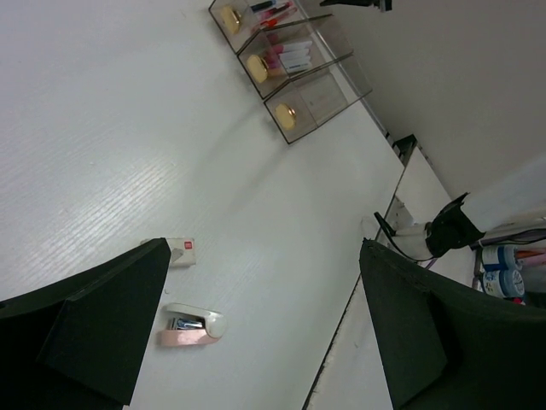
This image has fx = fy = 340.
How far does the box at (320, 94) lie from the point of view of this shot? Roughly is fine.
63 centimetres
How far does pixel (217, 238) lie from the point of view of this shot? Roughly is fine.
41 centimetres
How far does pixel (292, 232) lie from the point of view of this shot? Roughly is fine.
49 centimetres
How far does pixel (488, 380) lie from the point of view of this shot? Roughly is fine.
6 centimetres
How far does pixel (418, 184) lie from the point of view of this shot? Roughly is fine.
77 centimetres
How far does pixel (410, 23) lie from the point of view of this shot? Roughly is fine.
67 centimetres
How much is the distance from pixel (410, 23) to pixel (256, 252)? Roughly is fine.
57 centimetres
